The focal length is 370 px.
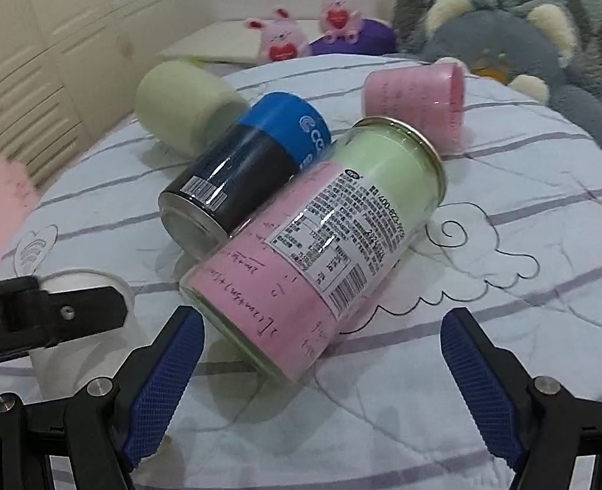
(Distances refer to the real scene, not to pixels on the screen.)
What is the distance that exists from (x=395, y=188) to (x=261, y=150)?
0.274 ft

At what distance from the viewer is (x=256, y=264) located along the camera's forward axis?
13.7 cm

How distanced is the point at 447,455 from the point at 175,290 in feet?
0.575

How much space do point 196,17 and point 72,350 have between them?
2046mm

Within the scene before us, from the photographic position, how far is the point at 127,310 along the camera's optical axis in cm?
15.1

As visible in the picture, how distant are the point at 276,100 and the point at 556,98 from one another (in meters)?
0.646

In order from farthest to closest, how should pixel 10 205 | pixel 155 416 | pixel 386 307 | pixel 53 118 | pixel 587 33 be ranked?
pixel 53 118 > pixel 10 205 > pixel 587 33 > pixel 386 307 > pixel 155 416

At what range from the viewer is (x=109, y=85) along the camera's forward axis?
5.352 feet

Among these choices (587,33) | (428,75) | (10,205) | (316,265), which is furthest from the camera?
(10,205)

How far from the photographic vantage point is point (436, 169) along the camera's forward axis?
17.6cm

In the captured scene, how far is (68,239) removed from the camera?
0.271m

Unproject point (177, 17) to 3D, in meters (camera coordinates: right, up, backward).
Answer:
(-0.729, 1.271, -1.723)

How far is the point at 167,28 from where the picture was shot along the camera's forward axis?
1717 mm

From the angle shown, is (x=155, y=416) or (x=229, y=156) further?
(x=229, y=156)

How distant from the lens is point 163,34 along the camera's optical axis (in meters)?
1.718

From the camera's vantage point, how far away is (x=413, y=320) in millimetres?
174

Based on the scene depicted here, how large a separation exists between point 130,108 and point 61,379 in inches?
80.19

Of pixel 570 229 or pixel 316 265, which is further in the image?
pixel 570 229

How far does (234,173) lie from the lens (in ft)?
0.634

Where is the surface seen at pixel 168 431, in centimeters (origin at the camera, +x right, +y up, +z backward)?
(-6.6, -9.4, -15.9)

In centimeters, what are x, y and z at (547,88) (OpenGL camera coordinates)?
(49.5, 30.7, -56.9)

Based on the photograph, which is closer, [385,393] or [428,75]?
[385,393]

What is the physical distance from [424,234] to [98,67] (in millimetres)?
1953
